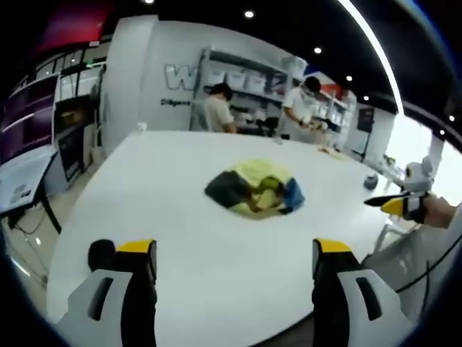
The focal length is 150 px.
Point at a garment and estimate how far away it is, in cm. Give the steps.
Position in the image: (217, 112)
Opposite edges: (206, 117), (229, 109)
Apparent size = √((229 - 206)² + (117 - 109)²) = 24 px
Real size ≈ 22.4 cm
Depth = focal length × real size / apparent size = 150 × 22.4 / 24 = 140.0 cm
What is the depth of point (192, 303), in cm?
16.4
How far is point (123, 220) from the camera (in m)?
0.270
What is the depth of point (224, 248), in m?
0.277
